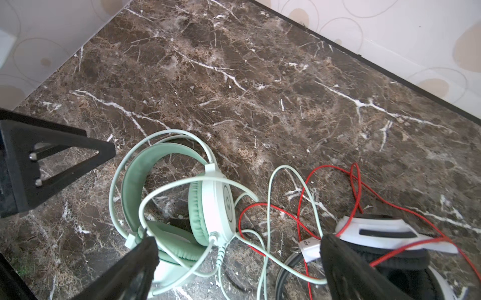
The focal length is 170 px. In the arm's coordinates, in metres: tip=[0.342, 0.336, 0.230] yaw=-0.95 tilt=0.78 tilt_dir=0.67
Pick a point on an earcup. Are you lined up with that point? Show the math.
Earcup: pixel (196, 210)
Going straight down, the gripper lands at: (243, 217)
Offset right in the picture ≈ -0.058 m
Offset up in the picture ≈ 0.013 m
Picture right, in the arm's axes = (cos(yaw), sin(yaw)) = (cos(-0.95), sin(-0.95)) = (0.582, -0.813)
Picture up, in the arm's axes = (-sin(yaw), cos(yaw)) = (0.813, 0.582)
Move = offset right × picture right + offset up × picture up = -0.058 × (0.582, -0.813) + 0.013 × (0.813, 0.582) = (-0.023, 0.055) m
New position = tip + move = (0.342, 0.336) + (-0.023, 0.055) = (0.319, 0.391) m
Length of the move = √((-0.023)² + 0.055²) = 0.060 m
Lined up (within 0.02 m)? 0.060 ≥ 0.02, so no
